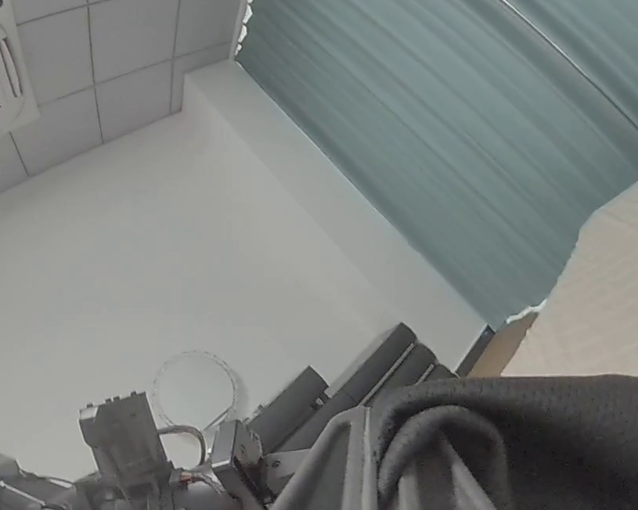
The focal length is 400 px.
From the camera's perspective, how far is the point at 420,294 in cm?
265.4

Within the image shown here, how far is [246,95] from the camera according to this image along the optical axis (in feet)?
9.63

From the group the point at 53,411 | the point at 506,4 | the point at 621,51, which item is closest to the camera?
the point at 621,51

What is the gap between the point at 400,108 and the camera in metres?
2.21

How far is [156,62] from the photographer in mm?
2548

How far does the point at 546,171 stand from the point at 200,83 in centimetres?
248.1

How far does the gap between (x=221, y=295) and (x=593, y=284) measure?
7.037 ft

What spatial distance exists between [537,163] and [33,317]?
299.6 centimetres

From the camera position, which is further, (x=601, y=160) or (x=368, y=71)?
(x=368, y=71)

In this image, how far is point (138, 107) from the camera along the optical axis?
2.80 metres

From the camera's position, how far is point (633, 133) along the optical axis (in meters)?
1.37

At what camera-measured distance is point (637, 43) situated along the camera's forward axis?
1167mm

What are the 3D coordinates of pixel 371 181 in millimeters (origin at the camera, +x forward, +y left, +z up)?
(2715, -355, 501)

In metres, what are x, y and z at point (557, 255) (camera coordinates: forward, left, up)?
(1.992, -1.298, -0.028)

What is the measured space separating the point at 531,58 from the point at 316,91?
58.25 inches

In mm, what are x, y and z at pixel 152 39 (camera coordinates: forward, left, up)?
(2353, 1128, 1369)

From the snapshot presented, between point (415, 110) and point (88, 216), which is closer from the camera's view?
point (415, 110)

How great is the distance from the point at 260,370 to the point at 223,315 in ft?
1.34

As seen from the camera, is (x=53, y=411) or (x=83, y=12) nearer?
(x=83, y=12)

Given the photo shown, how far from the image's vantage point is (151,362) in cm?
234.1

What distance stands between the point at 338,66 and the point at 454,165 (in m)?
0.96

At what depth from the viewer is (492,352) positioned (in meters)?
2.48

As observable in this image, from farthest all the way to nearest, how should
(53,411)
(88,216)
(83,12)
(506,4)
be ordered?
(88,216)
(53,411)
(83,12)
(506,4)
